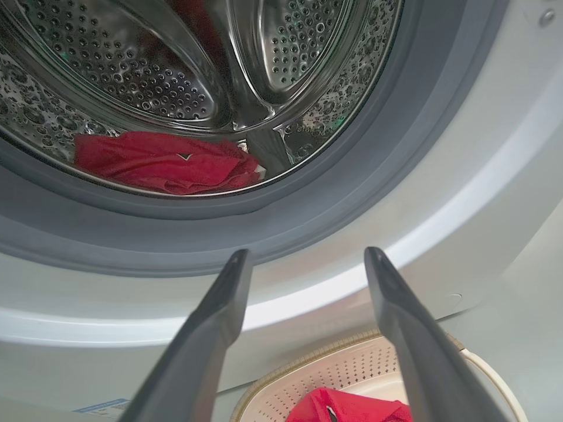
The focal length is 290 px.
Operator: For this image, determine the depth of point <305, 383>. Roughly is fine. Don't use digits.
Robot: Thirty centimetres.
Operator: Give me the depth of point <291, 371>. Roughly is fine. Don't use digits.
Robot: Twenty-eight centimetres.
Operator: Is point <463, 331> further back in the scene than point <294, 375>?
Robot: Yes.
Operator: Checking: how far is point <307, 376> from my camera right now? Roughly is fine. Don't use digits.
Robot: Twenty-nine centimetres.
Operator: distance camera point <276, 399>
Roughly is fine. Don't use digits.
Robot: Thirty centimetres.
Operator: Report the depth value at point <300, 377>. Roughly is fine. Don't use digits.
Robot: Twenty-nine centimetres.
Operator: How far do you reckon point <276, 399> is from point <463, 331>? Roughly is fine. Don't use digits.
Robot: Thirty-three centimetres.
